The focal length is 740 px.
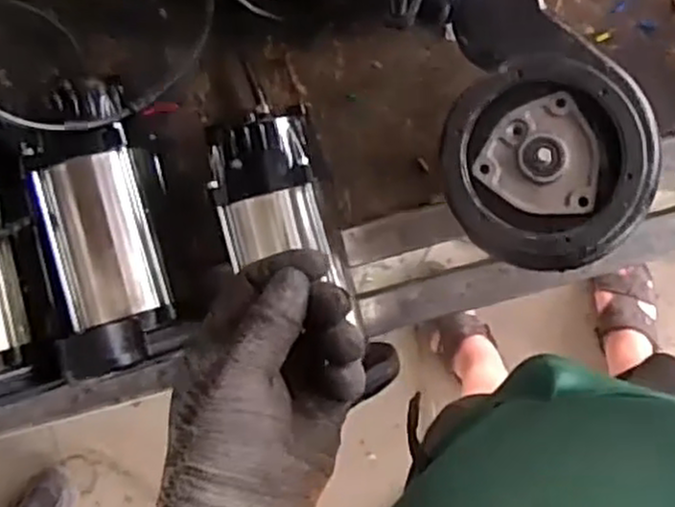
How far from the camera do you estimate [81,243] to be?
0.620 metres

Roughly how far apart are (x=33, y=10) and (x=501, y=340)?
1.067m

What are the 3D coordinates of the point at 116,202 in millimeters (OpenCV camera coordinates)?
(-178, -47, 630)

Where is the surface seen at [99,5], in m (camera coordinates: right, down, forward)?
(-0.215, -0.231, 0.681)

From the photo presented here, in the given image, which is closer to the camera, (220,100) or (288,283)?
(288,283)

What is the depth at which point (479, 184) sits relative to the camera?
40.6cm

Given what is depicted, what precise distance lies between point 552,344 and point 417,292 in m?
0.873

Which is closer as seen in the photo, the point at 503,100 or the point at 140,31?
the point at 503,100

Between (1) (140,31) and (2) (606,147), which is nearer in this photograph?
(2) (606,147)

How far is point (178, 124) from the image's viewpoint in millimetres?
681

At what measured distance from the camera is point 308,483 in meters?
0.376

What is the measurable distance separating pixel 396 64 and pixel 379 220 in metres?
0.139

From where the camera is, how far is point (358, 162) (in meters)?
0.647

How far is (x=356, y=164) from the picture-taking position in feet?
2.125

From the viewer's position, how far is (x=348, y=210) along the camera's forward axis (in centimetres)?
65.3

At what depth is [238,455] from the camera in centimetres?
35.1

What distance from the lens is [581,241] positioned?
0.384 metres

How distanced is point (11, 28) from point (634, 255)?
597 mm

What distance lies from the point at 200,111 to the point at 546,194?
38.1 cm

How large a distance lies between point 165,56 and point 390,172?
0.236 m

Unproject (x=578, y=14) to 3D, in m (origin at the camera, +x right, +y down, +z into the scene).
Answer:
(0.209, -0.207, 0.597)
